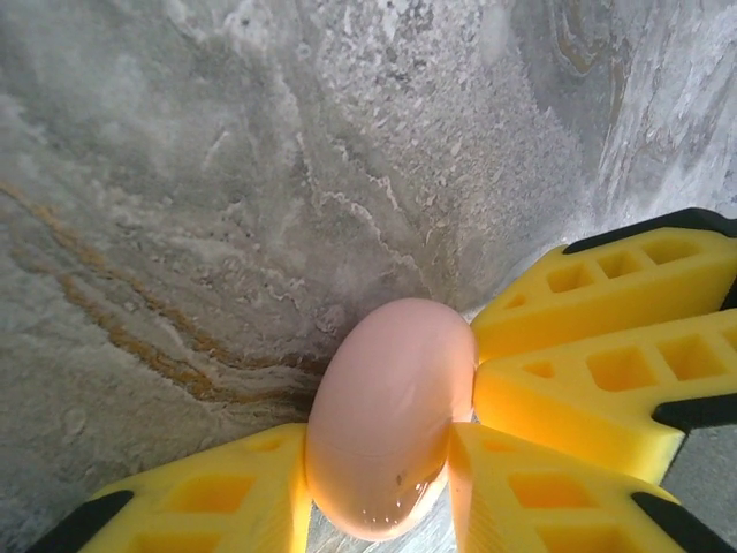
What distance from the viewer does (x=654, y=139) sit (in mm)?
228

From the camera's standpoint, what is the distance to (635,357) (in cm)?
8.7

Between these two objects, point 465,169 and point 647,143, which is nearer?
point 465,169

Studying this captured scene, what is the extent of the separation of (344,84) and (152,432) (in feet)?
0.21

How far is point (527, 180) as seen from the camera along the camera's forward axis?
0.449 ft

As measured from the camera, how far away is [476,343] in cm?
10.6

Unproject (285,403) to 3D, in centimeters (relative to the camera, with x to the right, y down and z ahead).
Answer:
(-1.7, 2.5, 8.8)

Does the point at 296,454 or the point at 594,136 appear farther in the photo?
the point at 594,136

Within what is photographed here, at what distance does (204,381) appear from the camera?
7.3 centimetres

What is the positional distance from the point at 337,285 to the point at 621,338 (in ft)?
0.19

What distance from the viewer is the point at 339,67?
0.242ft

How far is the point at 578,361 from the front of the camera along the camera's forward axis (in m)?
0.09

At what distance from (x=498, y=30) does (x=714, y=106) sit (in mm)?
308

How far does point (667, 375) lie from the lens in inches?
3.14

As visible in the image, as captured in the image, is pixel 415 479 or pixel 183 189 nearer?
pixel 183 189

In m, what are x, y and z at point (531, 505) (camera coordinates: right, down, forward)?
(0.024, 0.035, 0.069)
